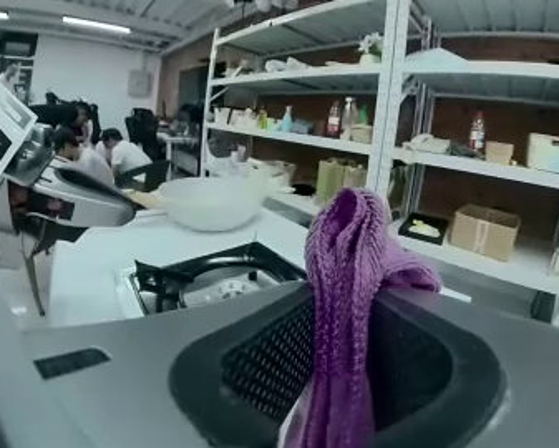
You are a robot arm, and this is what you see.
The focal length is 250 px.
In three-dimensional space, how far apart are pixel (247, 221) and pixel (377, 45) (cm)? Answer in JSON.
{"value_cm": 111.8}
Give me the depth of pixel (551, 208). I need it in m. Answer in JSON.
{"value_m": 0.955}
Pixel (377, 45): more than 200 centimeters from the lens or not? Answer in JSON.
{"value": false}
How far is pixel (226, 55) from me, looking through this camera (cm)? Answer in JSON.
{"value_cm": 237.0}
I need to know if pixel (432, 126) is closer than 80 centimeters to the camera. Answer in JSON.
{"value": false}
